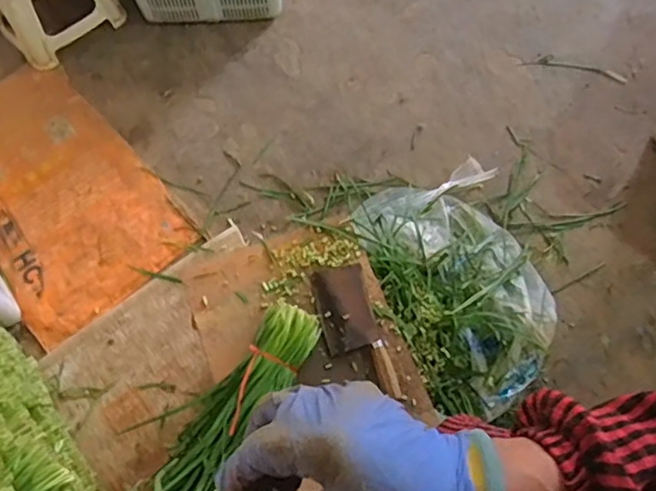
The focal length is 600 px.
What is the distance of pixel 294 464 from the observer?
0.996ft

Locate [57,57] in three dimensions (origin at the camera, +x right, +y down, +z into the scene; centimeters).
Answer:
(-72.4, -50.4, 161.2)

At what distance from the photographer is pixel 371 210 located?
4.286 ft

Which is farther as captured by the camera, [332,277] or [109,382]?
[109,382]

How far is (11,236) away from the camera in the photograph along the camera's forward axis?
56.27 inches

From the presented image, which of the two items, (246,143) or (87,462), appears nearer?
(87,462)

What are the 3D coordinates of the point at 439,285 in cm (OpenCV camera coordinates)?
(22.8, 8.1, 122.8)

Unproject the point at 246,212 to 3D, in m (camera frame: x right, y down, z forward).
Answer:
(-0.206, -0.082, 1.515)

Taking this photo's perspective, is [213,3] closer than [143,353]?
No

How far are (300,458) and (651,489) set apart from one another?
19.0 centimetres

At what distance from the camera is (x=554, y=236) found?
1460 millimetres

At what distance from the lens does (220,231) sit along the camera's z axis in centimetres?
150.1

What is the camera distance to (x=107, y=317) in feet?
4.477

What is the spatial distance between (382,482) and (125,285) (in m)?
1.204

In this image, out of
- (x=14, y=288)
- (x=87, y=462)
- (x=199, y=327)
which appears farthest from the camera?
(x=14, y=288)

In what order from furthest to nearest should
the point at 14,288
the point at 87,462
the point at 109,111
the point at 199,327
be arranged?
the point at 109,111
the point at 14,288
the point at 87,462
the point at 199,327

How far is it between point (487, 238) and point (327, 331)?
467 millimetres

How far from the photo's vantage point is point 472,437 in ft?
1.084

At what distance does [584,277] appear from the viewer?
4.640 ft

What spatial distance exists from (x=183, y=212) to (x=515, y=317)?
80.7 centimetres

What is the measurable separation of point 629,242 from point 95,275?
1.258 meters

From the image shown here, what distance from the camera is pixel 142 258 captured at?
141.9cm

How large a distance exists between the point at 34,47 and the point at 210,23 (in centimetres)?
46.6
